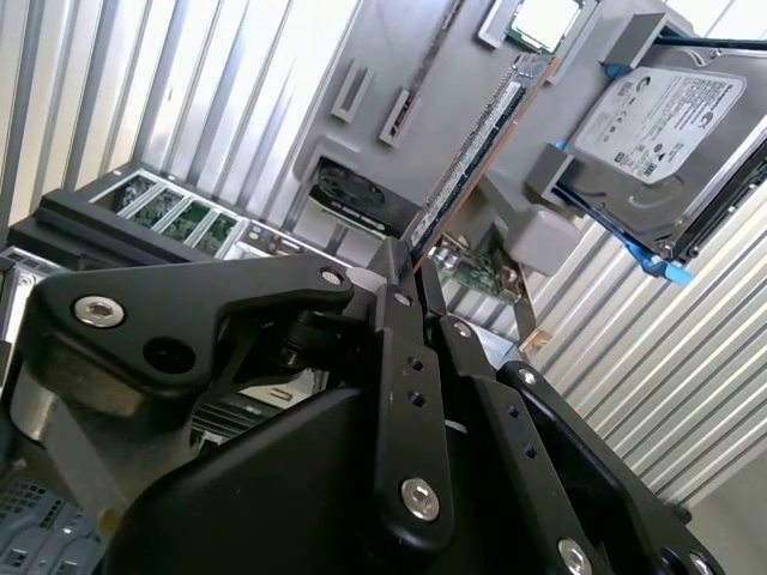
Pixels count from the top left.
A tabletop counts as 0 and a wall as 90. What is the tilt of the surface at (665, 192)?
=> 86°
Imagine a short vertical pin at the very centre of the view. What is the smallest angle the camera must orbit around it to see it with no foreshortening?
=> 61°
